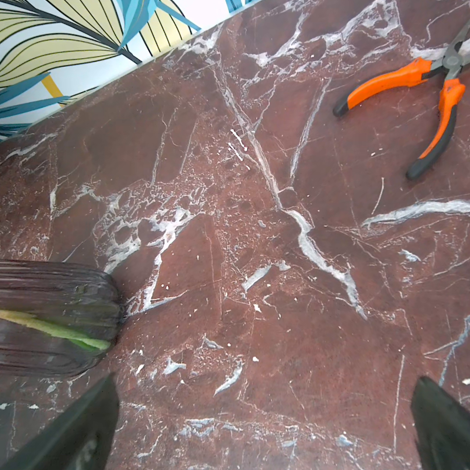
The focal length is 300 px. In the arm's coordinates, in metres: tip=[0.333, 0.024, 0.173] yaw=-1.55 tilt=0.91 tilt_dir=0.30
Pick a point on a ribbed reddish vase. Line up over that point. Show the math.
Ribbed reddish vase: at (14, 317)
Where the gripper would land: (331, 372)
Offset right in the picture ≈ -0.232 m
Offset up in the picture ≈ 0.035 m
Picture right, in the arm's axes = (cos(yaw), sin(yaw)) = (cos(-1.55), sin(-1.55)) = (0.021, -1.000)
Picture up, in the arm's axes = (-sin(yaw), cos(yaw)) = (1.000, 0.021)
Move = offset right * picture right + offset up * picture up = -0.232 * (0.021, -1.000) + 0.035 * (1.000, 0.021) = (0.030, 0.233) m
Target = tip + move = (0.333, 0.024) + (0.030, 0.233) = (0.363, 0.257) m
Distance to move = sqrt(0.030^2 + 0.233^2) = 0.235 m
Lined up to begin with (within 0.02 m)? 0.235 >= 0.02, so no
